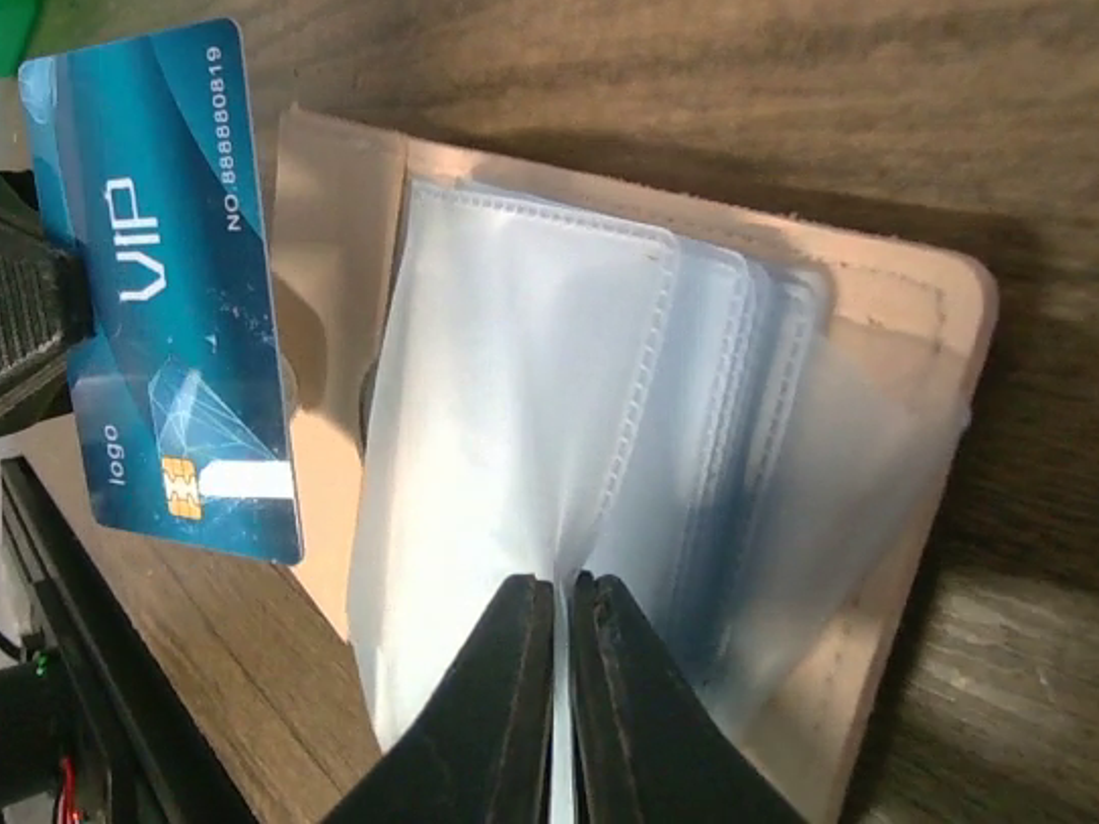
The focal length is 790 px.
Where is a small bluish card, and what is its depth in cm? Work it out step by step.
Location: (136, 122)
Endpoints: (126, 42), (210, 546)
Apparent span = √((210 - 126)² + (546 - 42)²) = 511 px
Actual span ≈ 8.4 cm
Distance from the camera = focal length · actual span / apparent span = 790 · 8.4 / 511 = 13.0 cm
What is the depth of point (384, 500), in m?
0.137
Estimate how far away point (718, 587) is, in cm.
9.2
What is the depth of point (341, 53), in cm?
17.0
